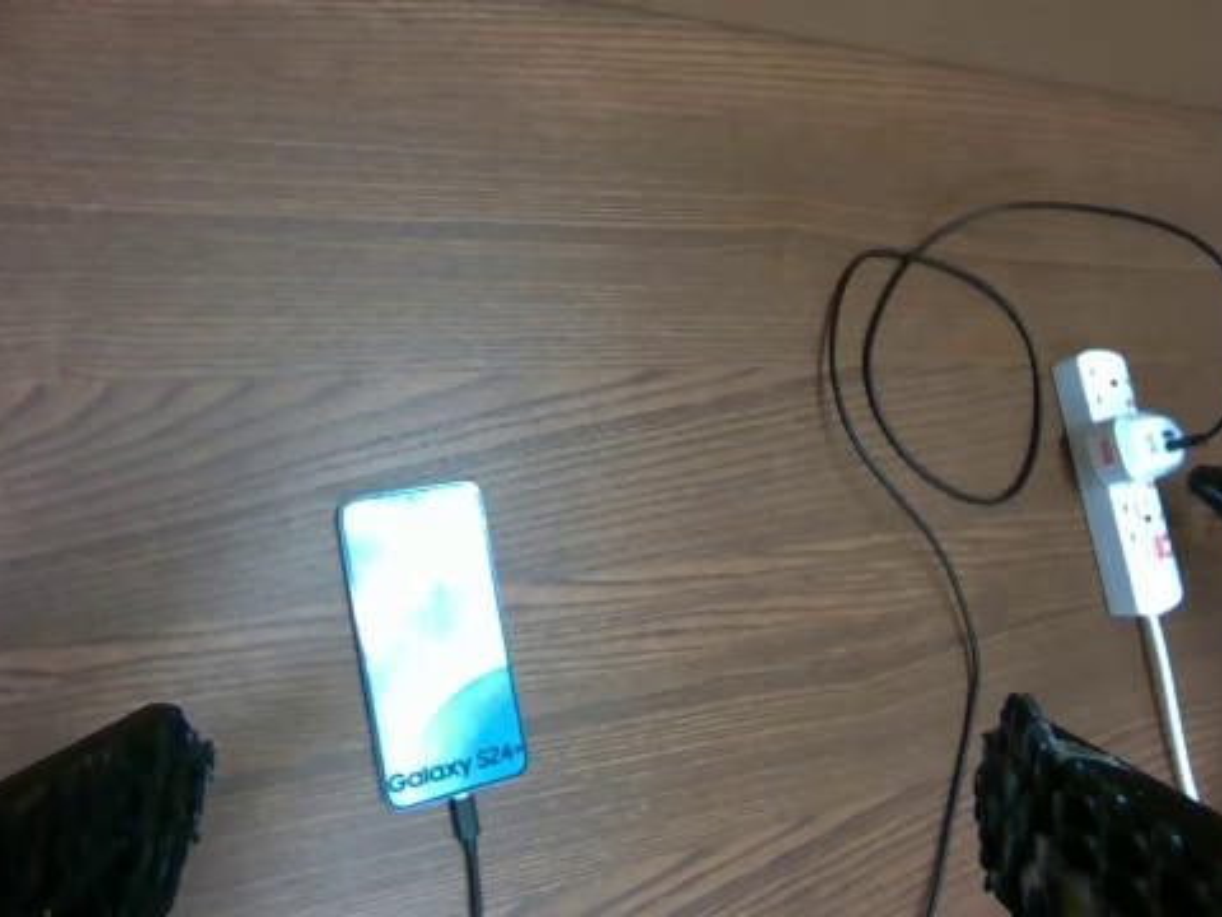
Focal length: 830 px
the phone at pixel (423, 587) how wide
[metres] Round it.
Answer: 0.07
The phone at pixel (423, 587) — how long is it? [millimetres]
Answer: 157
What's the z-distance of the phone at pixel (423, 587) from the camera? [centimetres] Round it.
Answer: 43
